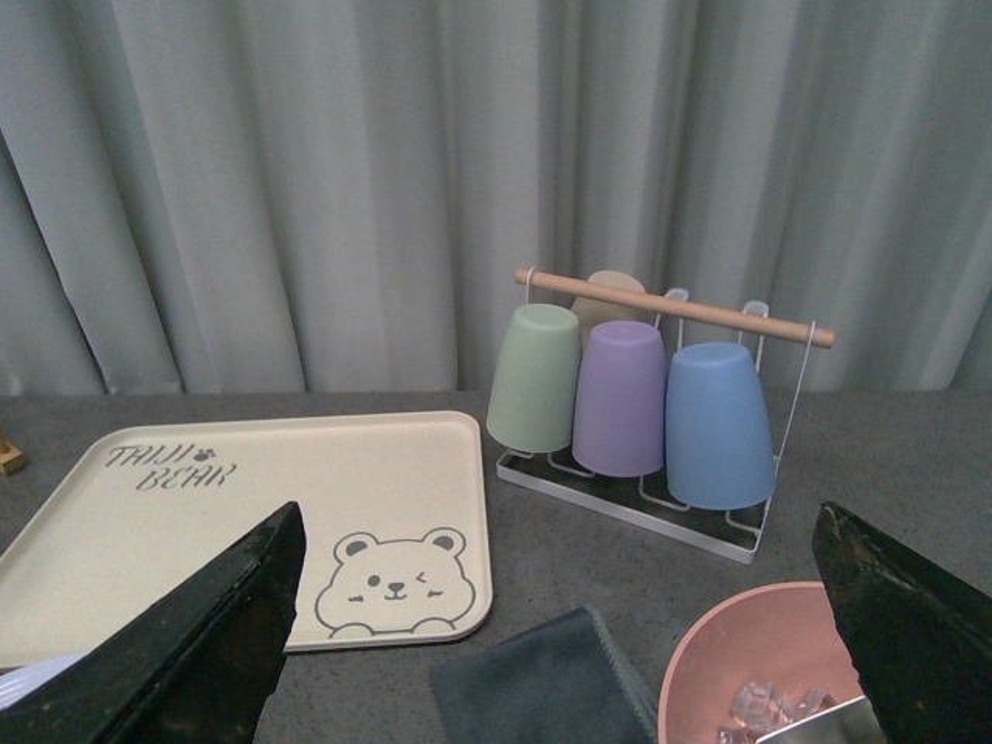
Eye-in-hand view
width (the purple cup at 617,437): 6.4 cm.
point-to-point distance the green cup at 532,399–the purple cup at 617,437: 7.3 cm.
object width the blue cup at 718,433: 6.8 cm.
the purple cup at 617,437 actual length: 11.7 cm.
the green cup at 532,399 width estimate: 6.6 cm.
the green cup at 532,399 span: 12.1 cm.
